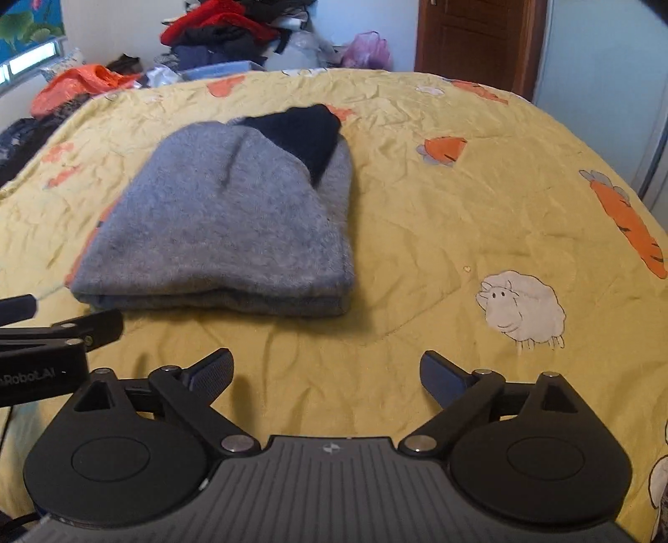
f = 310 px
Input: What's the depth of the spot at pixel (419, 62) in this frame? (in centimeters) Leave out the unit.
Output: 186.5
Input: Can you tell me which is farther away, the spot at pixel (509, 326) or the spot at pixel (153, 99)?
Output: spot at pixel (153, 99)
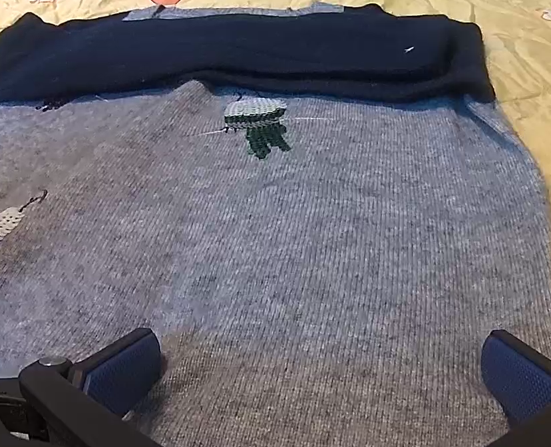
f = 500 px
Input: What's the depth of the spot at pixel (58, 112) in this frame? (in centimeters) Leave out the unit.
Output: 29.3
Input: Can you tell me which is farther away, the spot at pixel (130, 28) or the spot at pixel (461, 212)?
Output: spot at pixel (130, 28)
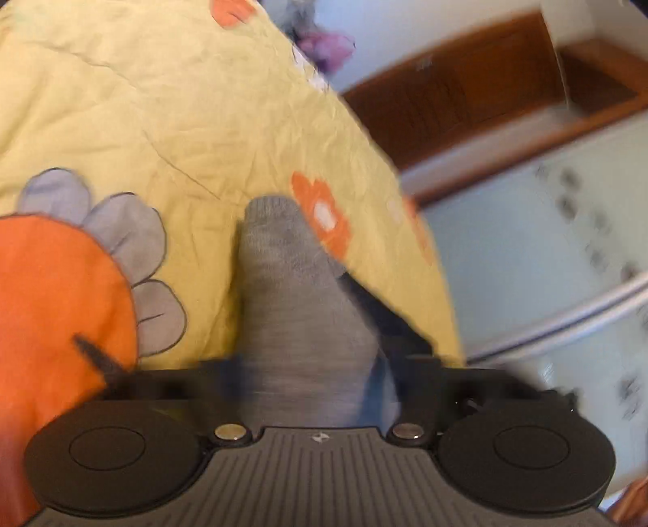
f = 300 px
Input: What's the depth of the spot at pixel (304, 31) in this frame? (in centimeters) Leave out the unit.
Output: 139.2
Input: Can you tell me which is farther away, the spot at pixel (223, 183) or the spot at pixel (349, 126)?
Output: spot at pixel (349, 126)
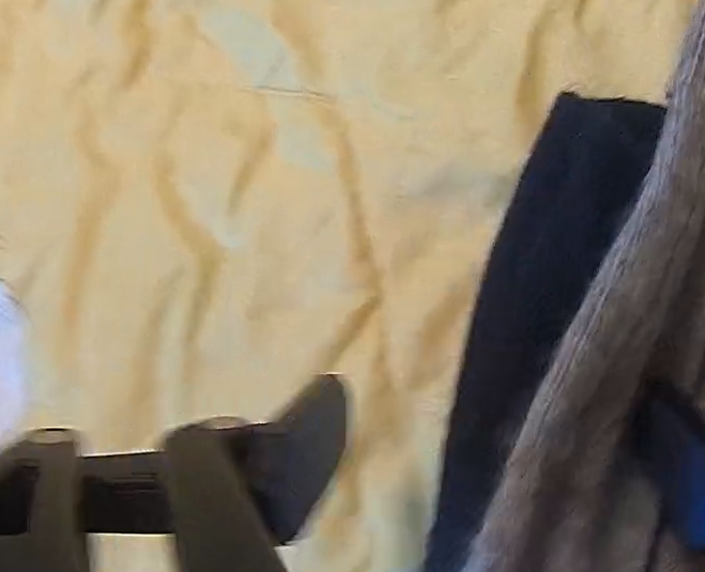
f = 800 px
Input: What's the depth of the spot at pixel (105, 130) in this frame? (in centimeters) Leave out the unit.
Output: 30.2
Input: Can you tell me which is farther away, the spot at pixel (209, 474) or the spot at pixel (372, 283)?
Output: spot at pixel (372, 283)
